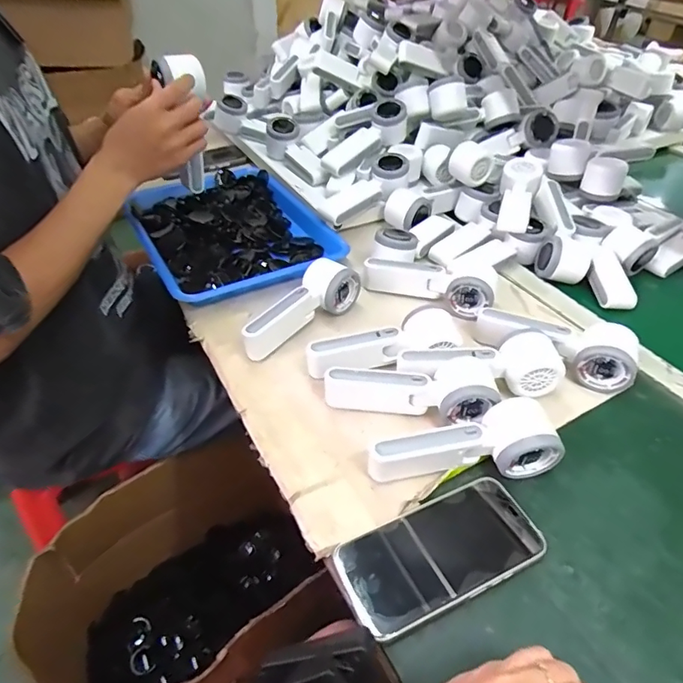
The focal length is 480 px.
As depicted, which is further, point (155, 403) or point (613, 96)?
point (613, 96)

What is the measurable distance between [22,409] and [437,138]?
0.760 metres

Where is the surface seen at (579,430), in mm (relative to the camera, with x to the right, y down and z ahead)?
(237, 89, 482)

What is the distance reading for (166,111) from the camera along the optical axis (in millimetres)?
574

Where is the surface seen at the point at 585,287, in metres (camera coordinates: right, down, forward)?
(0.337, -0.075, 0.667)

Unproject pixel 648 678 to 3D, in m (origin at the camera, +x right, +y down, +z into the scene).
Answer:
(0.209, 0.230, 0.330)

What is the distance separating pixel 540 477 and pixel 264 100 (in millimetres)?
908

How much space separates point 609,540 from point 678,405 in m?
0.197

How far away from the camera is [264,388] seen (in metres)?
0.523

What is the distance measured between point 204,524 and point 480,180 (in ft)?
2.620

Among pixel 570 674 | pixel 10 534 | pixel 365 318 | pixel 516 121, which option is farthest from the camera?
pixel 10 534

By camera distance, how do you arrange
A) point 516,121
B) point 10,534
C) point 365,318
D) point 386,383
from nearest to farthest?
point 386,383 → point 365,318 → point 516,121 → point 10,534

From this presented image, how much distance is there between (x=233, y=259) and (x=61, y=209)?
21.9cm

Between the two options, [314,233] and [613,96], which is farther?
[613,96]

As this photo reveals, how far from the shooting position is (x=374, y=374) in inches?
18.66

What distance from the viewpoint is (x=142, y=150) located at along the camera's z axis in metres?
0.556

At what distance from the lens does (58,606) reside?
2.183ft

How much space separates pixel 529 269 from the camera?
0.707 m

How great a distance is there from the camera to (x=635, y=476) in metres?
0.445

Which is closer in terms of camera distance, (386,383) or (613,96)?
(386,383)

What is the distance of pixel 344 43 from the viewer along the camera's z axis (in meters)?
1.063

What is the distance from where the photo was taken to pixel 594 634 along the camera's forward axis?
1.144 ft

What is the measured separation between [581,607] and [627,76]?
1071mm
